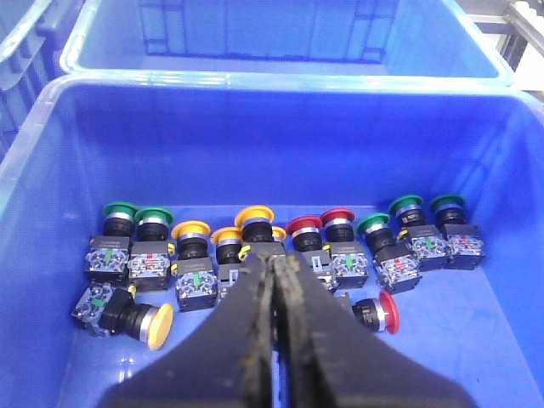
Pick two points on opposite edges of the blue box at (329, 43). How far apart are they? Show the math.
Real span ≈ 42.3 cm
Endpoints: (68, 43), (486, 43)
Apparent span = 486 − 68 = 418 px
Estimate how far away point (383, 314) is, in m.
0.369
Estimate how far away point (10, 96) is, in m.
0.378
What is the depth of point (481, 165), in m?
0.438
